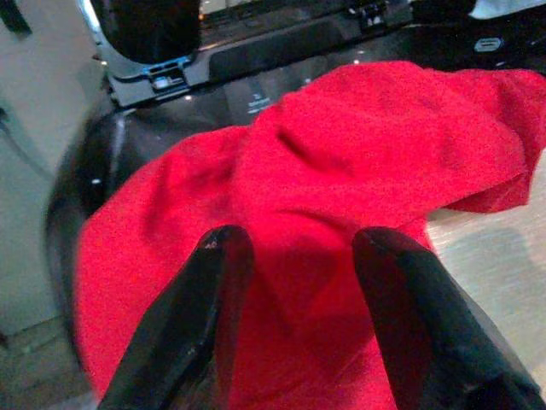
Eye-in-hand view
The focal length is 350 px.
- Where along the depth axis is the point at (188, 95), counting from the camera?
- ~0.415 m.
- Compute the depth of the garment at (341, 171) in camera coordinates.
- ~0.135 m.
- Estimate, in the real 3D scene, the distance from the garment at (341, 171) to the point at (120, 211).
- ~0.092 m.
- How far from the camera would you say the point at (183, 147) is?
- ~0.163 m.
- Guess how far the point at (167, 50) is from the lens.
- ~0.392 m.
